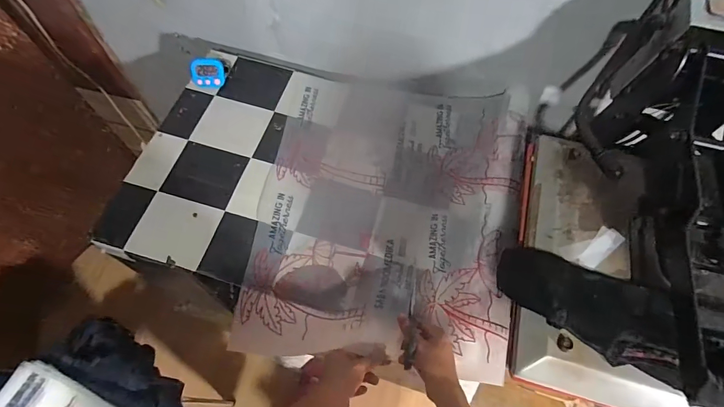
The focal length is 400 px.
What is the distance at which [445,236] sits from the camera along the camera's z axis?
2.433ft

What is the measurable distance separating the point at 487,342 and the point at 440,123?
473 millimetres

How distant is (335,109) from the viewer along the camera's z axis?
89.8 centimetres

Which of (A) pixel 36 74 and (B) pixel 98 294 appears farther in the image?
(B) pixel 98 294

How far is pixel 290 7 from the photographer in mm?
873

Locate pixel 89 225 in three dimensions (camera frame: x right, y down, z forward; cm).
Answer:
(-100.0, 8.1, 144.9)

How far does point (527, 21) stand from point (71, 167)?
1.407 meters

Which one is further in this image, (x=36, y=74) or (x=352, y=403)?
(x=352, y=403)

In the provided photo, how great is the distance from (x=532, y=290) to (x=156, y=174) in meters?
0.706

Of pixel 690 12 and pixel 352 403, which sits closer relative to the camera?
pixel 690 12

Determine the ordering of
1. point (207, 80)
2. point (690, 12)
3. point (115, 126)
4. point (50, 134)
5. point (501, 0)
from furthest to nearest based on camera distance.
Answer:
1. point (115, 126)
2. point (50, 134)
3. point (207, 80)
4. point (501, 0)
5. point (690, 12)

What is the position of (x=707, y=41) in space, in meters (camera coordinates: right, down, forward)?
(0.476, -0.223, 0.545)

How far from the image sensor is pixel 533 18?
0.753 meters

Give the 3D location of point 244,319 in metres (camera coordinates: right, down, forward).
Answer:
(-0.201, 0.199, 0.677)

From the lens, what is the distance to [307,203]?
785 mm

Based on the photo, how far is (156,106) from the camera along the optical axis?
4.132ft

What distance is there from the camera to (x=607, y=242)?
552 mm

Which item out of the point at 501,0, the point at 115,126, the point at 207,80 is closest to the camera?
the point at 501,0

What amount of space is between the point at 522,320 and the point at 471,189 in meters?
0.312

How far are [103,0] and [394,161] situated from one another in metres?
0.930

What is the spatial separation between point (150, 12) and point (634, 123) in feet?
3.866

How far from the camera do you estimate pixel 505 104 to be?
875mm

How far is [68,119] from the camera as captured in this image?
122.6cm
